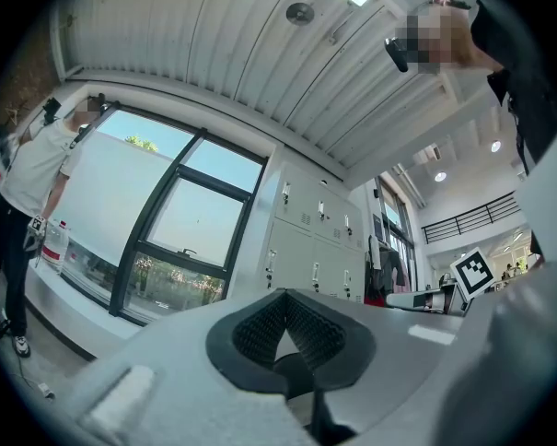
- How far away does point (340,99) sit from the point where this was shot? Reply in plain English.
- Point (340,99) sits about 116.4 cm away.
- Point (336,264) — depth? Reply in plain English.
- Point (336,264) sits about 85.6 cm away.
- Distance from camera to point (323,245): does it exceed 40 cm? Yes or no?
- Yes.
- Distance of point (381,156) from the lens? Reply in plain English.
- I'd estimate 149.9 cm.
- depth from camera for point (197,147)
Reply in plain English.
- About 146.1 cm.
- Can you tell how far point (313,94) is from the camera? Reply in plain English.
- Roughly 119.3 cm from the viewpoint.
